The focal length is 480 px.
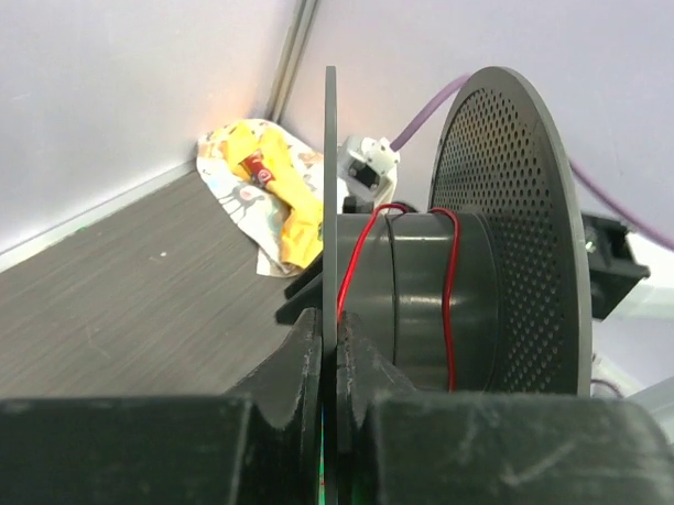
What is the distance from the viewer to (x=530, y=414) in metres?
0.033

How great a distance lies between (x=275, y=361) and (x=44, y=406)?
66 mm

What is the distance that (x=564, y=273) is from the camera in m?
0.125

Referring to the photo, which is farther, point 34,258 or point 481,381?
point 34,258

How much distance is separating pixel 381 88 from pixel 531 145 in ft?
2.528

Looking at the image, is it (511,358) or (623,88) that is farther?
(623,88)

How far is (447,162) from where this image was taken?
22.3cm

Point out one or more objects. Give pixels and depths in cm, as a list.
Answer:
- metal corner post (295, 48): 90.7 cm
- plain lavender-white wall (34, 102): 55.2 cm

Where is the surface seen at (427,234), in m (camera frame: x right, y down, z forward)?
(0.035, -0.007, 0.182)

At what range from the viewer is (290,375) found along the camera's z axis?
0.290ft

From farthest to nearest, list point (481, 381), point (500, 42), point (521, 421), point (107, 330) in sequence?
point (500, 42)
point (107, 330)
point (481, 381)
point (521, 421)

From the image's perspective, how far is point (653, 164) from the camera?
0.694m

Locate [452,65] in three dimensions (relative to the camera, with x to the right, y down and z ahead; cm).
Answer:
(18.9, -30.6, 78.2)

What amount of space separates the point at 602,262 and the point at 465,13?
0.532 metres

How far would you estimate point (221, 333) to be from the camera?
26.50 inches

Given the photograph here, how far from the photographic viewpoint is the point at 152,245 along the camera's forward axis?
0.728 m

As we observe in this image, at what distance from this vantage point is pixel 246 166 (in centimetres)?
85.1

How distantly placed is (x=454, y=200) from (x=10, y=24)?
0.505 meters
